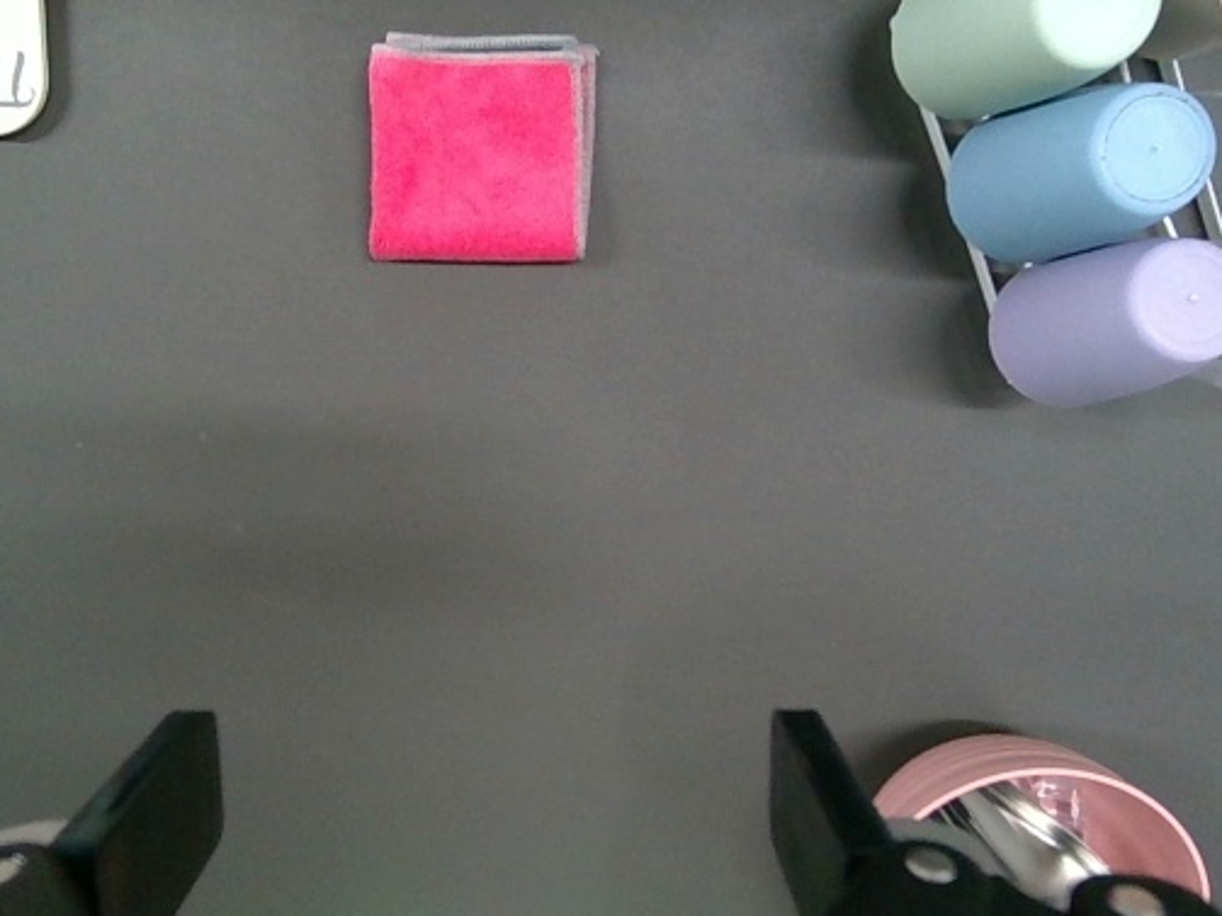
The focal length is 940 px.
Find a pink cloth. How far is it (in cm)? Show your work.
Pixel: (479, 122)
Edge pixels: (482, 37), (482, 261)
Apparent size = 261 - 37 = 224 px
Real size ≈ 12.1 cm
Distance = focal length * real size / apparent size = 940 * 12.1 / 224 = 50.8 cm
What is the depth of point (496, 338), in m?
0.557
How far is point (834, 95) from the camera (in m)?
0.519
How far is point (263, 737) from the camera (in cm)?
62.1
